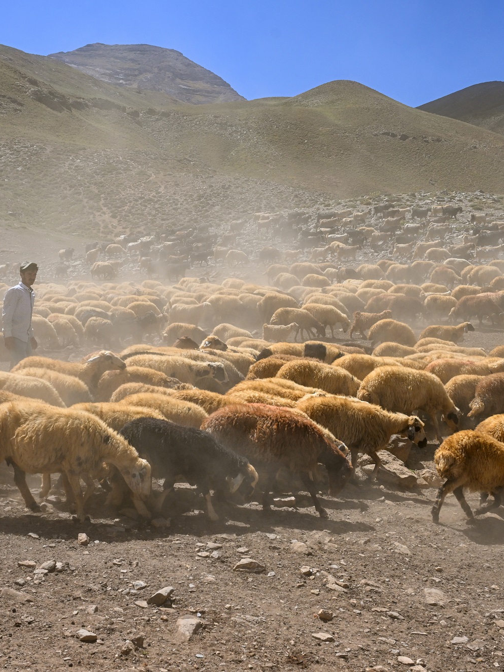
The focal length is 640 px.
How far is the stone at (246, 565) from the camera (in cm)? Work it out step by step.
Edge pixels: (233, 565), (265, 568)
Physical size ≈ 28.3 cm
Size in the image = √((265 − 233)² + (568 − 565)²) = 32 px
Depth = focal length × physical size / size in the image = 640 × 28.3 / 32 = 566.0 cm
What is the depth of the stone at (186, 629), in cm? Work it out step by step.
Edge pixels: (173, 642), (199, 617)
Physical size ≈ 26.0 cm
Size in the image = √((199 − 173)² + (642 − 617)²) = 36 px
Depth = focal length × physical size / size in the image = 640 × 26.0 / 36 = 462.2 cm
